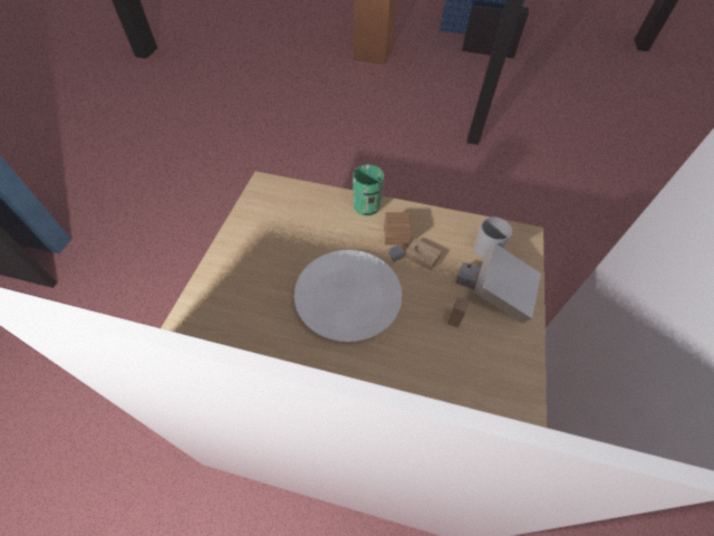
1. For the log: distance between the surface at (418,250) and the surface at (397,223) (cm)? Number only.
8.8
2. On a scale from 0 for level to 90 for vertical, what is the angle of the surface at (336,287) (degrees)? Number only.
0
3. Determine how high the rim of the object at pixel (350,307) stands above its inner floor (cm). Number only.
2.0
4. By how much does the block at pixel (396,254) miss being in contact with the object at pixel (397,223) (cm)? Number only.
1.9
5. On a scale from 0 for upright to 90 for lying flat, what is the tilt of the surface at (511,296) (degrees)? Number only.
68
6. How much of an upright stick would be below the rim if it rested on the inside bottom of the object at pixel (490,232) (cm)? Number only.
8.0
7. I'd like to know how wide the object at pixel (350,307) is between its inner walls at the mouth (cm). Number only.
25.0
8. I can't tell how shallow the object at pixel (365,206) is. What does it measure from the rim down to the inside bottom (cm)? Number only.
11.0
